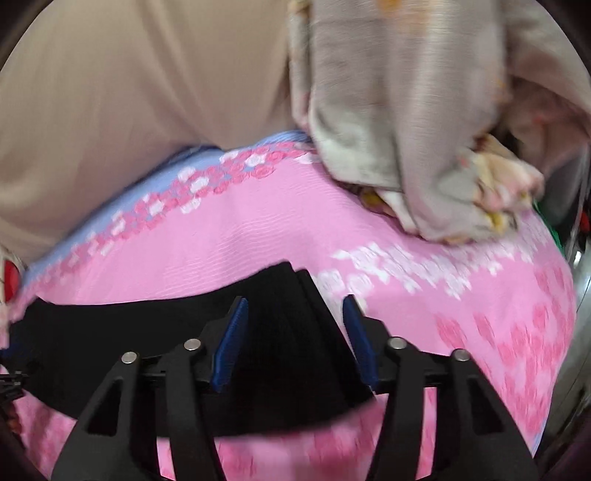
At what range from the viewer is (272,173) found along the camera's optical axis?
0.32 meters

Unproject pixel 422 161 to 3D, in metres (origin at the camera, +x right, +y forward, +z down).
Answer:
(0.112, 0.166, -0.069)

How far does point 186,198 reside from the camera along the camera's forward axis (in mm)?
341

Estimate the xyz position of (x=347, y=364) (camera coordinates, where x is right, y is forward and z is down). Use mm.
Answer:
(34, 124, 77)

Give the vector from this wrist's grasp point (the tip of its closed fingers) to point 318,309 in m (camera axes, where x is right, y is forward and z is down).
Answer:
(0.017, 0.025, 0.012)

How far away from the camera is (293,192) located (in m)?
0.27

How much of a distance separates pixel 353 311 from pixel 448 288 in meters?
0.15

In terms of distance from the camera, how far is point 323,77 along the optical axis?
21.1 cm

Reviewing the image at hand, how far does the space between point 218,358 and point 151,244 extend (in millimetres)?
279

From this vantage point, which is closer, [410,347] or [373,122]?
[410,347]

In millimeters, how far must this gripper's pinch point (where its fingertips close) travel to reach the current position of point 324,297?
47

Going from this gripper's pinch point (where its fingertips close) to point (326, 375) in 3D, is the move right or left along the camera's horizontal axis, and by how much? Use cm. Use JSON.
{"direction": "right", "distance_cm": 1.9}

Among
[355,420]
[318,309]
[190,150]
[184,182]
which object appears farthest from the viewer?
[190,150]

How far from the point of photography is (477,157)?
0.603 ft

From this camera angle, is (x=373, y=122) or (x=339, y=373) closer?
(x=339, y=373)

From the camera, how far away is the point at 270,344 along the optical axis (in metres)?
0.14

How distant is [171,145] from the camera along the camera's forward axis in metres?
0.38

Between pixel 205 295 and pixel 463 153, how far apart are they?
30.8 centimetres

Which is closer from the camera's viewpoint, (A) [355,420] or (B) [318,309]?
(A) [355,420]

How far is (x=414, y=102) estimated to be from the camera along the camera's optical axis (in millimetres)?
147

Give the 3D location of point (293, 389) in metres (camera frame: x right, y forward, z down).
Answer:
(0.000, 0.120, 0.093)

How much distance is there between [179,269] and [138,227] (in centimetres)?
17.5

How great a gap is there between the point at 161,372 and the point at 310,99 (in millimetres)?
325

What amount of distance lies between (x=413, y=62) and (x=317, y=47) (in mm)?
116

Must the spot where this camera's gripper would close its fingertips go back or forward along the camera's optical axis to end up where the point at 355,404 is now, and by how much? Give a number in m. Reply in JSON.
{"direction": "back", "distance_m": 0.022}

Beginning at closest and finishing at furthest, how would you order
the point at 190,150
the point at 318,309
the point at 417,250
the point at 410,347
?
the point at 410,347 → the point at 318,309 → the point at 417,250 → the point at 190,150

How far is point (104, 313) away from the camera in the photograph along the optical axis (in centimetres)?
18.5
